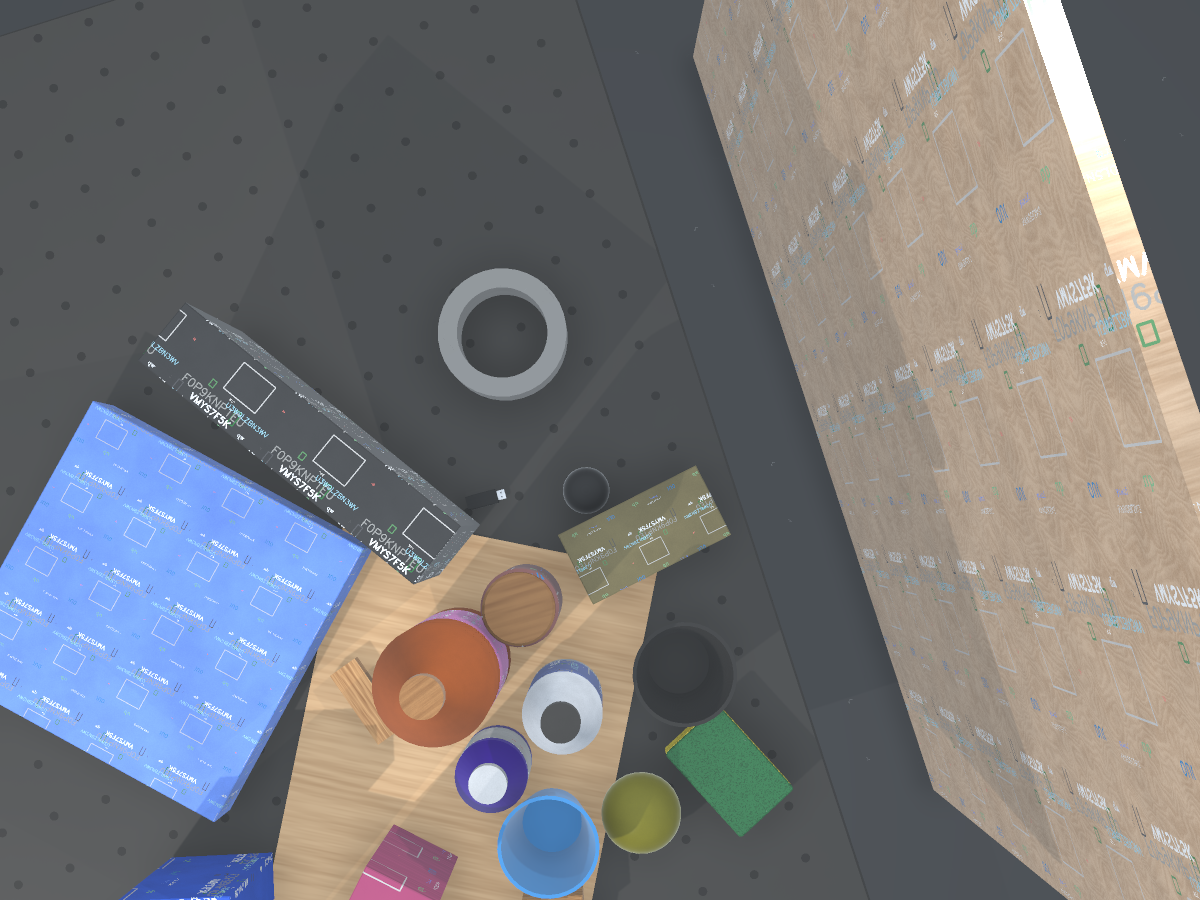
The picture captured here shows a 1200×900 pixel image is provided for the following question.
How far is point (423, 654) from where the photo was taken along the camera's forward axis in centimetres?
117.7

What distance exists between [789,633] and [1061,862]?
733mm

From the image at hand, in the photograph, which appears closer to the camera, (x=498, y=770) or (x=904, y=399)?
(x=498, y=770)

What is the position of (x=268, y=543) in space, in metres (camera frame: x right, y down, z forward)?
(-0.273, 0.077, 1.385)

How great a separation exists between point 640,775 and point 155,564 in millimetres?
437

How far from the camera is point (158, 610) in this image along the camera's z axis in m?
1.383

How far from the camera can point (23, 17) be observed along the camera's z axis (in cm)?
234.6

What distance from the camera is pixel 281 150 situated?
1.462 m

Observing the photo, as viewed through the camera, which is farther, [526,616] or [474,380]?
[474,380]

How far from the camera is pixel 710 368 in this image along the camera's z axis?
2327 millimetres

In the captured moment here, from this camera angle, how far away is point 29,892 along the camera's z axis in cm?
143.6

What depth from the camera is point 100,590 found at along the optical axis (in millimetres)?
1384

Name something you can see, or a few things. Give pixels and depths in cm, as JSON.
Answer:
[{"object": "box", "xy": [165, 609], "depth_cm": 138.3}]

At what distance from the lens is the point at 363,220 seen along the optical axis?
57.45 inches

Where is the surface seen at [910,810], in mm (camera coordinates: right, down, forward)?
(425, 494, 2303)

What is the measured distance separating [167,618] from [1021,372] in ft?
2.325

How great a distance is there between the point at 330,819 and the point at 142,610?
0.241m

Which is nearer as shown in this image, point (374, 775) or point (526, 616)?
point (526, 616)
